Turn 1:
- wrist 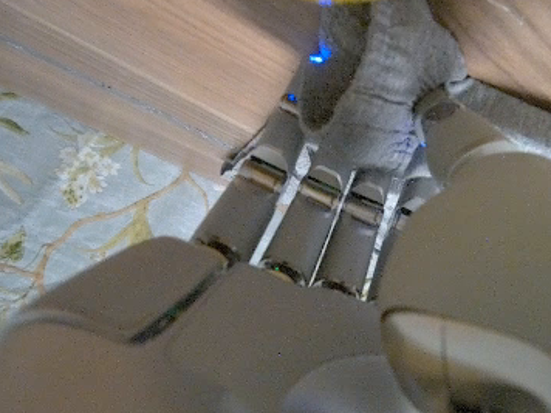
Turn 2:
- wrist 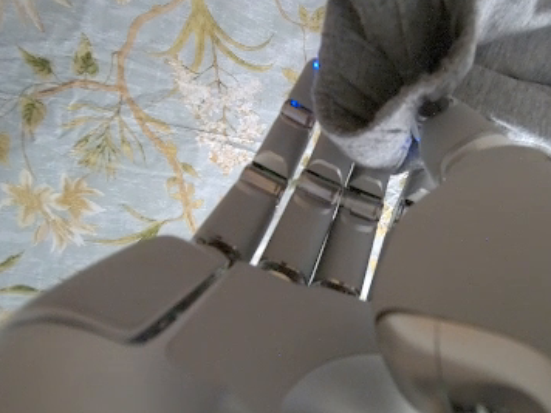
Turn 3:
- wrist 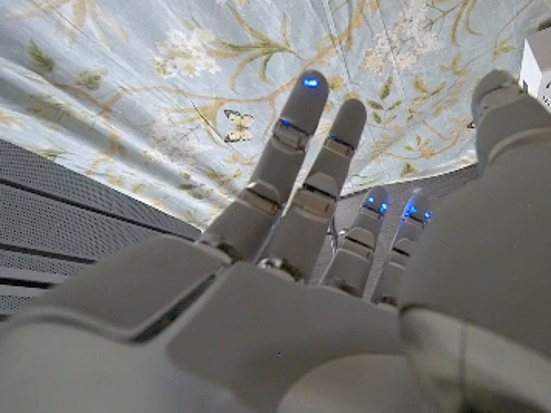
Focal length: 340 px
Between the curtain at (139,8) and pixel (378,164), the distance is 535 mm.
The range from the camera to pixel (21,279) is 1296 mm.
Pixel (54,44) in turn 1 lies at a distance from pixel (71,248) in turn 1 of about 353 mm.
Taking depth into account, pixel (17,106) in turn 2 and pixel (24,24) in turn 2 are 89 mm apart.
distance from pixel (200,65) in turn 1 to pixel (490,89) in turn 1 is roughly 171 mm
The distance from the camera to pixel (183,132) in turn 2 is 529 mm.
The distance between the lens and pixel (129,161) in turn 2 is 536 mm.
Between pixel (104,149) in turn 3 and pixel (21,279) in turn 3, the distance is 849 mm.
